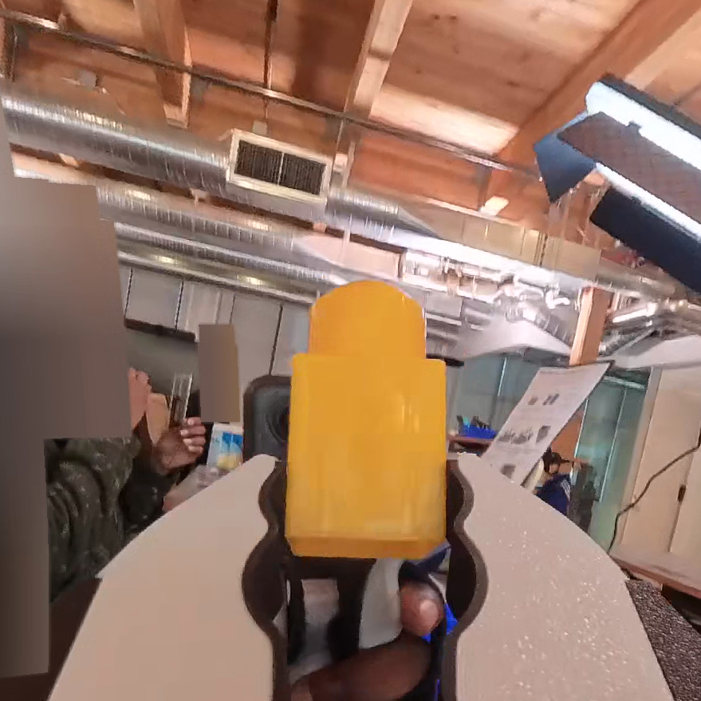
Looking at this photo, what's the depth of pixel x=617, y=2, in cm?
372.6 cm, roughly.
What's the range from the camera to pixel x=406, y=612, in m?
Pixel x=406, y=612 sits about 0.197 m away.
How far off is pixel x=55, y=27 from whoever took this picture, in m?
Close to 4.362 m.
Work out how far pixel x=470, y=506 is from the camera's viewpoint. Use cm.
10.6 cm.
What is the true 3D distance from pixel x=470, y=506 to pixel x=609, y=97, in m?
It's about 0.820 m.
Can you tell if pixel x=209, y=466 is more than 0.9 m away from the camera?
Yes
